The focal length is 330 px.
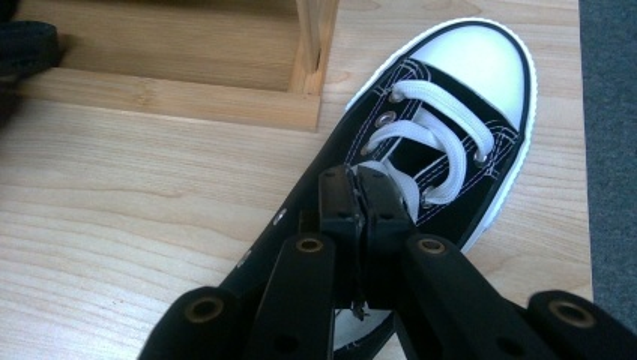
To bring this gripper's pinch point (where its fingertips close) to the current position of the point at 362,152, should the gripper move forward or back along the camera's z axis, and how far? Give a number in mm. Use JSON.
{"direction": "forward", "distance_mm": 21}

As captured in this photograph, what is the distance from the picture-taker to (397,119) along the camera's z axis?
13.9 centimetres

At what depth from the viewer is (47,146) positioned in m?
0.208

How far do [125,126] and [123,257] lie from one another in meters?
0.083

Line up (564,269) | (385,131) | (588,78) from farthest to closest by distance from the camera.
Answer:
(588,78), (564,269), (385,131)

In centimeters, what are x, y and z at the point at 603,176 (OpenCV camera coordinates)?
(69.0, -0.8, 78.4)

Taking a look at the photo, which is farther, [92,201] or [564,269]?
[92,201]

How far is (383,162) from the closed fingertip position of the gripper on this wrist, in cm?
2.3

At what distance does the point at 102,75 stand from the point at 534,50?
0.919 ft

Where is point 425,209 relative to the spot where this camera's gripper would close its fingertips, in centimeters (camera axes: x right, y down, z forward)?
(3.6, 0.6, 2.3)

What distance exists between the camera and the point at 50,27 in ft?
0.669

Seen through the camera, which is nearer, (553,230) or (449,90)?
(449,90)

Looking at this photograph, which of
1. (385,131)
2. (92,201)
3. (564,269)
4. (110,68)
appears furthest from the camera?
(110,68)

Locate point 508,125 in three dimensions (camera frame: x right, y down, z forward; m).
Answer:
(0.088, -0.025, 0.150)

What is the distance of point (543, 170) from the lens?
0.604 feet

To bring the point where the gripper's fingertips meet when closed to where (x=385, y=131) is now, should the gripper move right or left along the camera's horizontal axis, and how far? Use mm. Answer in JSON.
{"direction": "right", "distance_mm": 19}

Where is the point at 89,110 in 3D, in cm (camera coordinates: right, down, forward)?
(-15.1, -4.6, 21.4)

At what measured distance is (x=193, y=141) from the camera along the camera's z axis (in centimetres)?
20.3

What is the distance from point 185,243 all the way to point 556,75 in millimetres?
246

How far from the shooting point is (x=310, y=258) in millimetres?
69

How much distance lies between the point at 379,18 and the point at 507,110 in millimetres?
114

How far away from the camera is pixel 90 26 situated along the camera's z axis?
23.0 cm

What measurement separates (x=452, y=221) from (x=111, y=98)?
0.692 ft

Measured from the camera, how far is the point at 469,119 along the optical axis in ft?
0.448

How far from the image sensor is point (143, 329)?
17.2 cm

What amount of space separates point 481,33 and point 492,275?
122 mm

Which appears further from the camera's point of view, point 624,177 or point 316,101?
point 624,177
